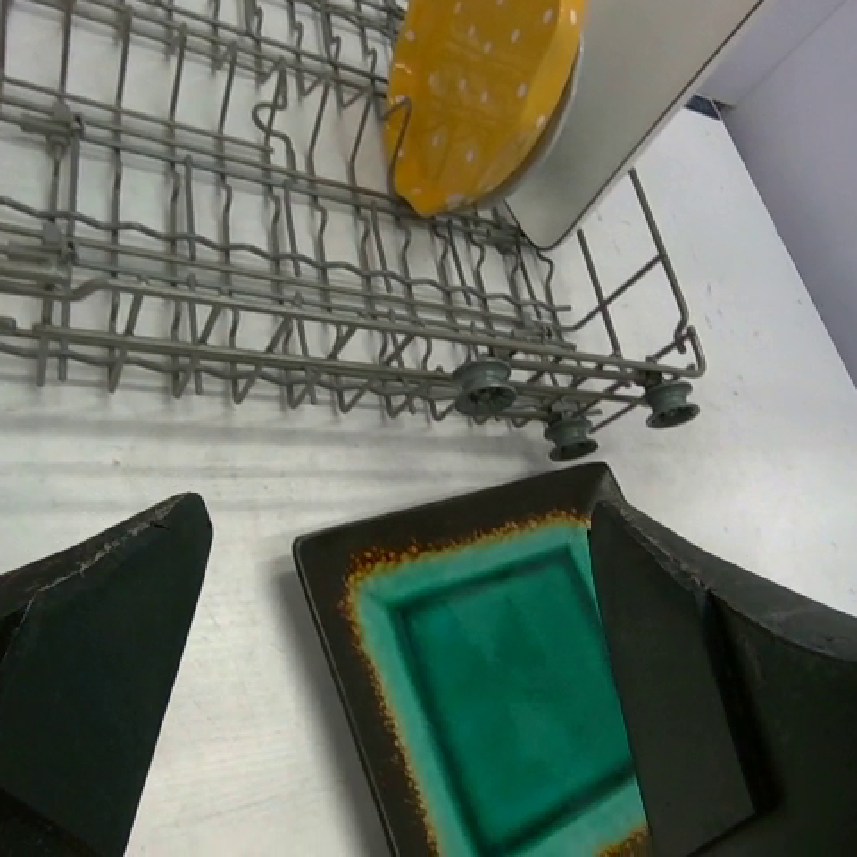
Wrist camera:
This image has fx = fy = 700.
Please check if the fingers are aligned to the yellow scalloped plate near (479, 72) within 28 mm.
nope
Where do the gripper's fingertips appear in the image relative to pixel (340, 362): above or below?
below
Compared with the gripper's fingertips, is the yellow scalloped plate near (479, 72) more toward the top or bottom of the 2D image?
top
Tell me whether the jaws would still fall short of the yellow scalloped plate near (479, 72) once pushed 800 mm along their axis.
nope
